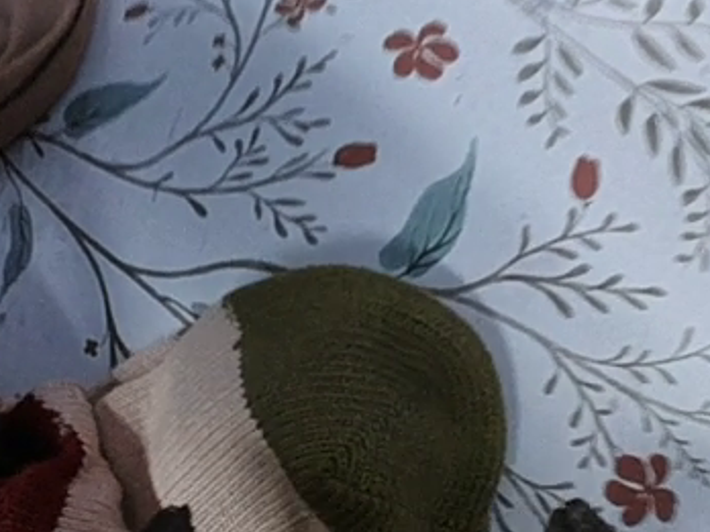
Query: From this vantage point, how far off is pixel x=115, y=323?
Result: Depth: 153 mm.
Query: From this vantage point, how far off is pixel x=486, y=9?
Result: Depth: 152 mm.
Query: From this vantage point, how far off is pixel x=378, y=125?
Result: Depth: 150 mm.
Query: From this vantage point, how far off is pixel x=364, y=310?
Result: Depth: 119 mm.
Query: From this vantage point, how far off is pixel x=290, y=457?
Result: Depth: 109 mm.
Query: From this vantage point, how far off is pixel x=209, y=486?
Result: Depth: 113 mm.
